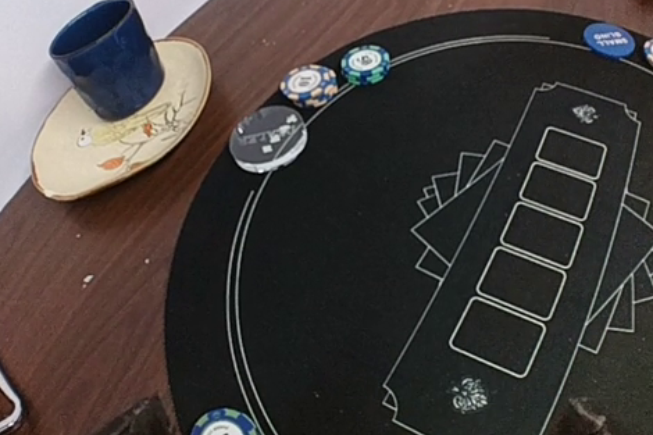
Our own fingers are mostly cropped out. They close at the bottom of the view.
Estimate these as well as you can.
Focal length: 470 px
[INFO] gripper-frame in-plane end effector move to the blue disc at pixel 609,40 (cm): 21.7 right, then 6.0 up
[INFO] fingertip approach offset of the blue disc at pixel 609,40 (cm): 31.8
